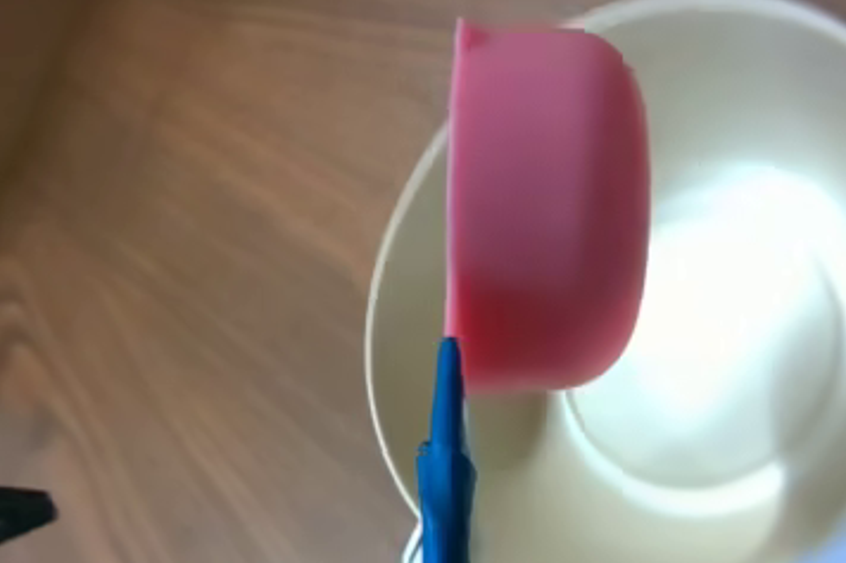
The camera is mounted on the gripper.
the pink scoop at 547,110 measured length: 2.5 inches
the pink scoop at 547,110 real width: 1.4 inches
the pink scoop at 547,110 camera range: 5.0 inches
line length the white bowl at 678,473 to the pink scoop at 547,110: 6.0 inches
